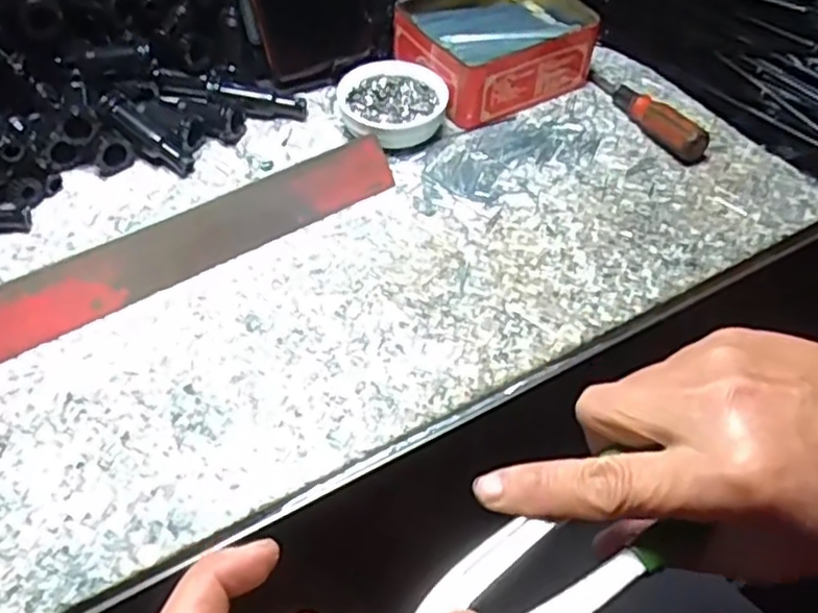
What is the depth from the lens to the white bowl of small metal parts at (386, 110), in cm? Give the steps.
Edges: (336, 101), (448, 101)
Real size across the line of sight ≈ 7.6 cm
Size in the image = 448 - 336 = 112 px
Focal length ≈ 730 px
Distance = focal length · real size / size in the image = 730 · 7.6 / 112 = 49.5 cm
